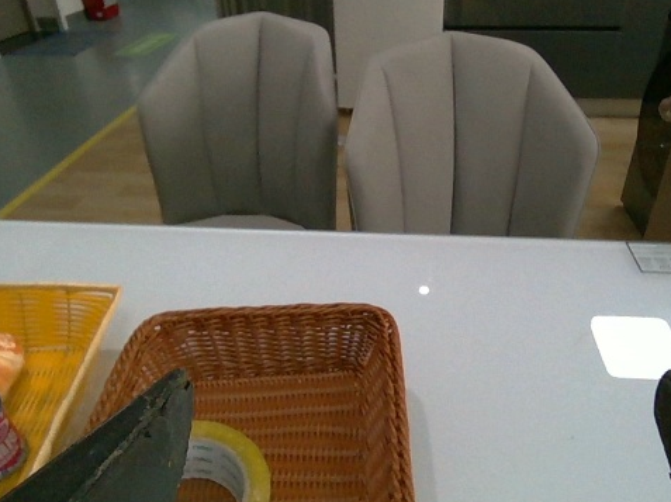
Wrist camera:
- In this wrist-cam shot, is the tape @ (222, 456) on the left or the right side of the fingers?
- left
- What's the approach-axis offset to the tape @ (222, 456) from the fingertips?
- about 21.1 cm
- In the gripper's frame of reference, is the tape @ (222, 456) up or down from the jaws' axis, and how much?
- 26.6 cm down
